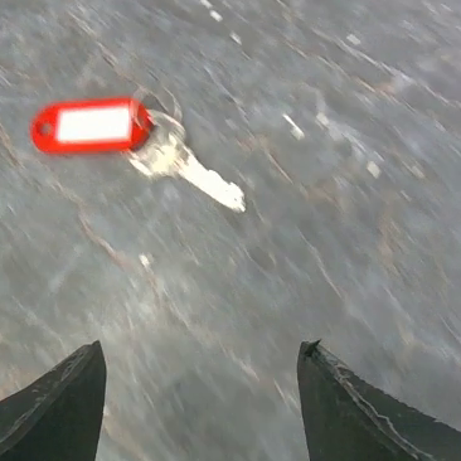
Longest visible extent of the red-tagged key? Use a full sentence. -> The real-world length of the red-tagged key comes to approximately 5.0 cm.
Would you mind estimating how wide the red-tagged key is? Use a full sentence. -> The red-tagged key is roughly 2.2 cm across.
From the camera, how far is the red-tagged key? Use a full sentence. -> From the viewpoint of this photo, the red-tagged key is 21.1 cm away.
